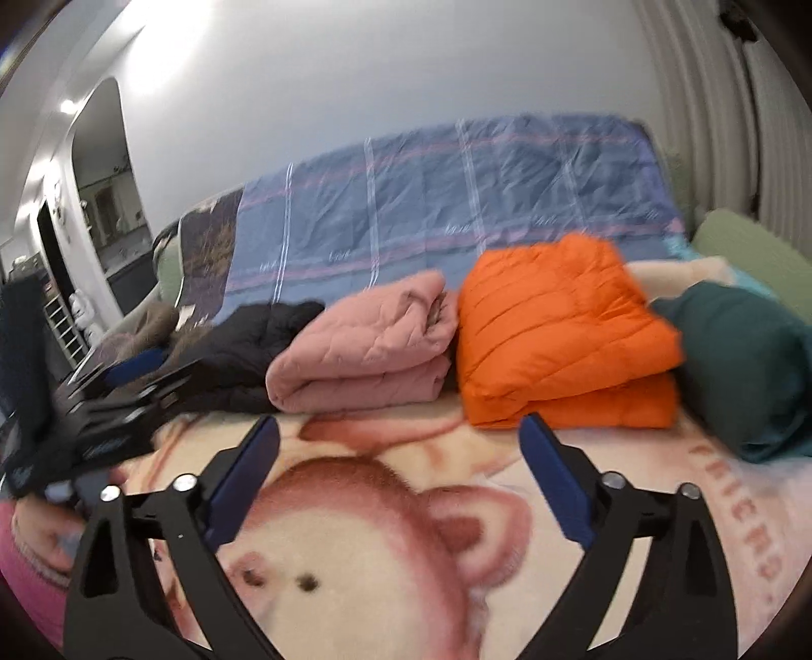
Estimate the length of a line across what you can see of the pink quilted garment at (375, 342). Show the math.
Real size ≈ 20.5 cm
Edges: (277, 356), (454, 332)
Size in the image = √((454 - 277)² + (356 - 332)²) = 179 px
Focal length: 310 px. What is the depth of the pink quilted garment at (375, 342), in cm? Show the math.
Depth = focal length × real size / size in the image = 310 × 20.5 / 179 = 35.5 cm
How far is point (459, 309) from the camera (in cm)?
40.6
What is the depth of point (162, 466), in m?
0.303
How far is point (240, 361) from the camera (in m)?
0.376
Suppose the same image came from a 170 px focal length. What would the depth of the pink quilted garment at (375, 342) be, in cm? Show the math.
Depth = focal length × real size / size in the image = 170 × 20.5 / 179 = 19.5 cm
